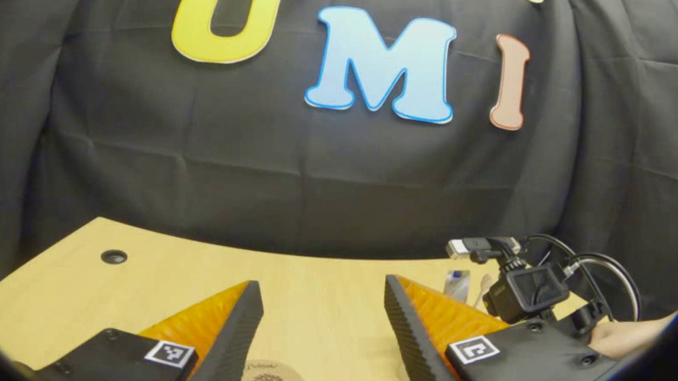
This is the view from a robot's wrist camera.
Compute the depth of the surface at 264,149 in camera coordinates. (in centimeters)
71.0 centimeters
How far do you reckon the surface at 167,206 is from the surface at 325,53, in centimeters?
67.7 centimeters
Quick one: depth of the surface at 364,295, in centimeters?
52.0 centimeters
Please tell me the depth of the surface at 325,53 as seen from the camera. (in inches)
26.6 inches
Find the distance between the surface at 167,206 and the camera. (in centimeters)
67.6 centimeters
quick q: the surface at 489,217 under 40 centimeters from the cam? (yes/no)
no
